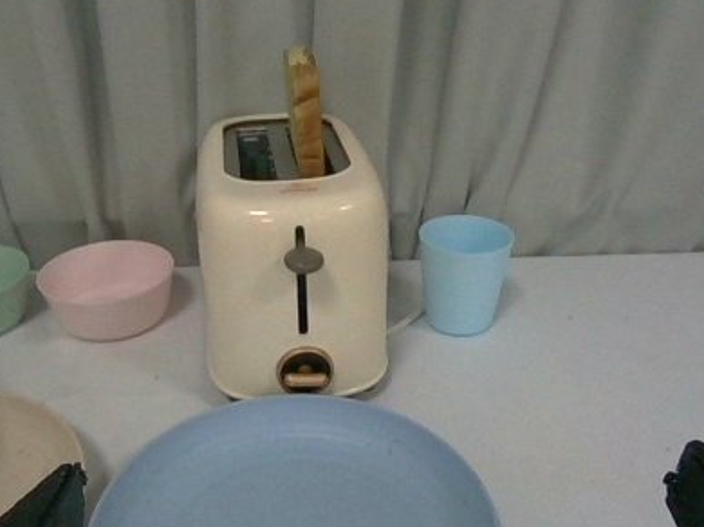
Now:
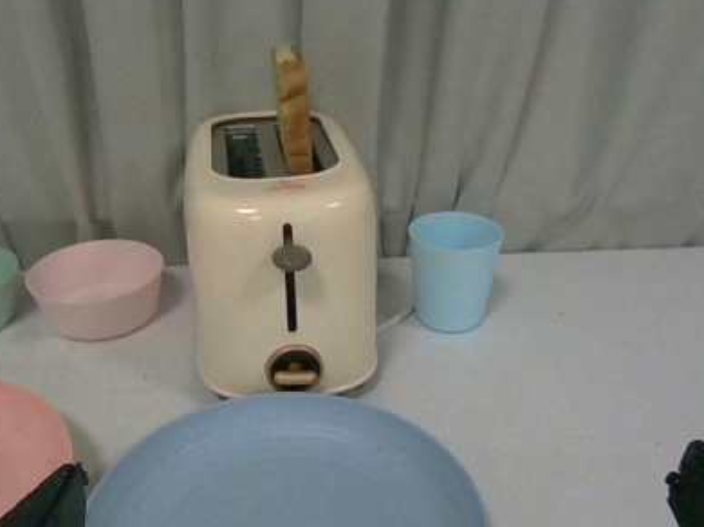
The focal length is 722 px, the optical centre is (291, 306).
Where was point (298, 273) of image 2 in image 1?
[310, 275]
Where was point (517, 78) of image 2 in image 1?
[528, 82]
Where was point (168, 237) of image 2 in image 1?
[179, 238]
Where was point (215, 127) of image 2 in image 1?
[227, 129]
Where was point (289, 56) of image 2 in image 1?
[302, 60]
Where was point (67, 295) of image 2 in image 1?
[78, 295]
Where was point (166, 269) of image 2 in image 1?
[177, 270]
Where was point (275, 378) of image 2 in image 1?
[285, 380]
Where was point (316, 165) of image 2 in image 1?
[328, 167]
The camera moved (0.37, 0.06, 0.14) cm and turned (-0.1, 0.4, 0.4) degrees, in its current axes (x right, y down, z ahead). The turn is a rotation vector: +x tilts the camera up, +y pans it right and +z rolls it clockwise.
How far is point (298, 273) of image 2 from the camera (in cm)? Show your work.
Same point in image 1: (310, 275)
Lens distortion: small
Without the rotation = (310, 275) rotated by (0.1, -0.4, -0.4) degrees = (305, 274)
Disparity in x = 305 - 298 = 7 px, too small to triangulate
Depth ≈ 46.3 cm
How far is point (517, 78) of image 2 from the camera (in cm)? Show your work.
Same point in image 1: (528, 82)
Lens distortion: small
Without the rotation = (528, 82) rotated by (0.1, -0.4, -0.4) degrees = (521, 79)
Disparity in x = 521 - 517 = 4 px, too small to triangulate
Depth ≈ 60.6 cm
